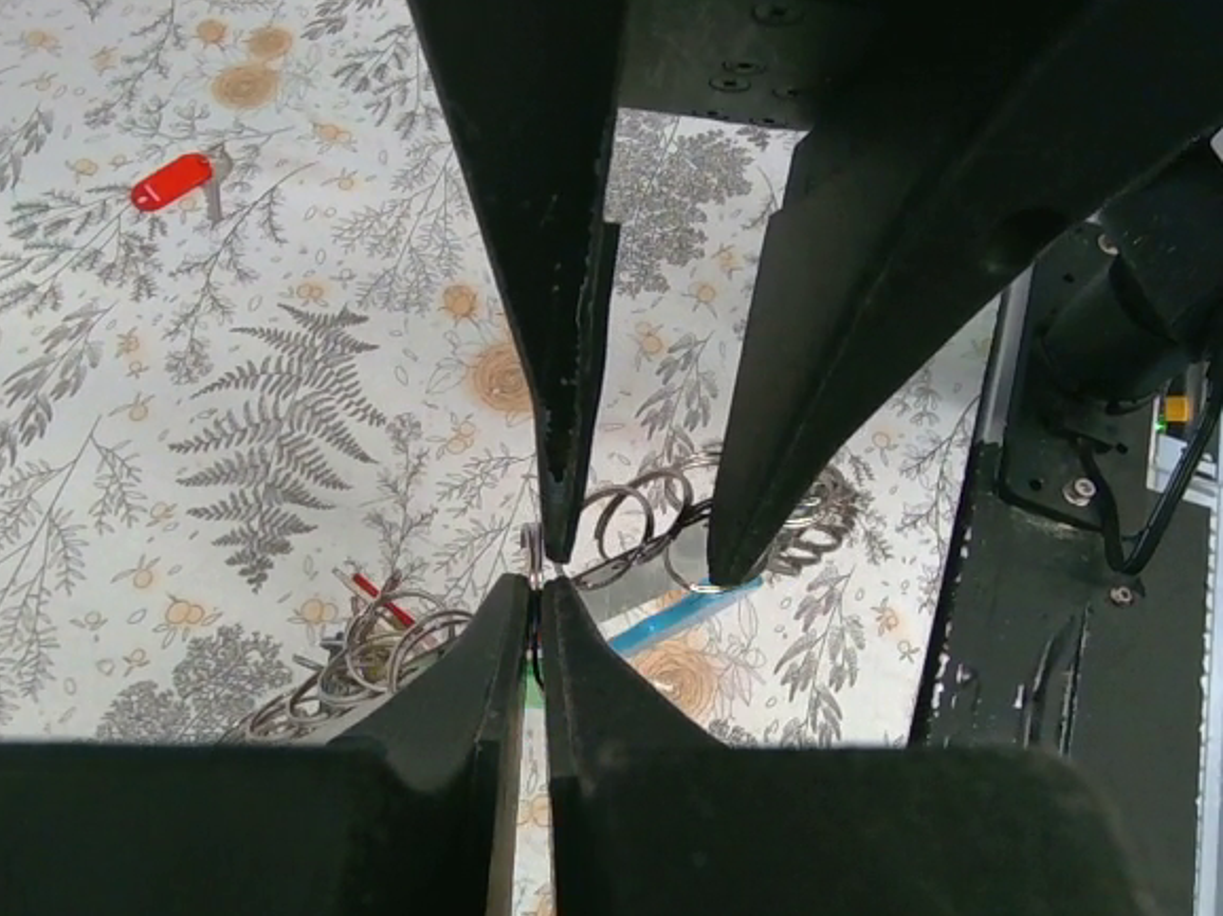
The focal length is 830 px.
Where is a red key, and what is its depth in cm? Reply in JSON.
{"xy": [187, 174], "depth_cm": 47.0}
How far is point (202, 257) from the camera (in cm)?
45.1
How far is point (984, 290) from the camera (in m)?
0.094
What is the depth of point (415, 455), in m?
0.409
